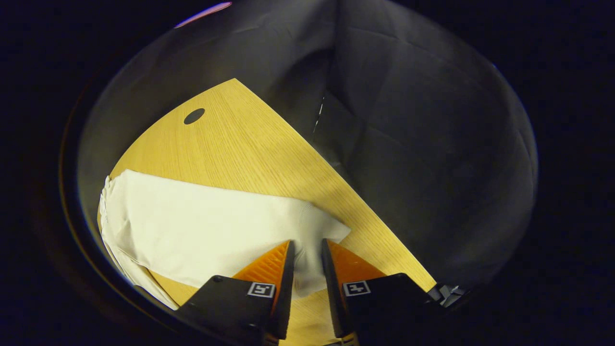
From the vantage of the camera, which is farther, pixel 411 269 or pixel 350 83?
pixel 350 83

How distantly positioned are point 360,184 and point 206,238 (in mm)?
675

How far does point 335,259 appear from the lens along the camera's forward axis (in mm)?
101

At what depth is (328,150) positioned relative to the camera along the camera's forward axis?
0.79m

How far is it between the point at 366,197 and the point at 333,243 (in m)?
0.64

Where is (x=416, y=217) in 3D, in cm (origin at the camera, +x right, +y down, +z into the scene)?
(43.1, 18.2, 47.9)

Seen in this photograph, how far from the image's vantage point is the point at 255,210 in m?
0.16

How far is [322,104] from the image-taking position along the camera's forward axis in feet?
2.06

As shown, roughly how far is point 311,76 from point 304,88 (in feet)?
0.22

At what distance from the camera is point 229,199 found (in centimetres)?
16.3

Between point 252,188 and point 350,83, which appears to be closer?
point 252,188

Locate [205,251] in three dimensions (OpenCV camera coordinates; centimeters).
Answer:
(-12.0, 9.8, 13.0)

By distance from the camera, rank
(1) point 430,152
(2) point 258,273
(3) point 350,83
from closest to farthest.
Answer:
1. (2) point 258,273
2. (1) point 430,152
3. (3) point 350,83

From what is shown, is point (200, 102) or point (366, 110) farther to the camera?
point (366, 110)

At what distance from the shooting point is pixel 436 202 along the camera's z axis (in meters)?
0.38

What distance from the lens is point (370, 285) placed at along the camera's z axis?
0.06 meters

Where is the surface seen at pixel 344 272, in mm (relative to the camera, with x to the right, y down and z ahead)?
(24, 73, 83)

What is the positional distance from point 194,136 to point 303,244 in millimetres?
289

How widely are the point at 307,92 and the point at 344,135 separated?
259 millimetres

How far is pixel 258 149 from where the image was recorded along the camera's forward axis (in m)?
0.21

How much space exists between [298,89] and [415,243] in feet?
2.97

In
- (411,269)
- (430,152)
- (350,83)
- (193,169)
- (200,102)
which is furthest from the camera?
(350,83)

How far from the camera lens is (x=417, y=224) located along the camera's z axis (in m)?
0.48
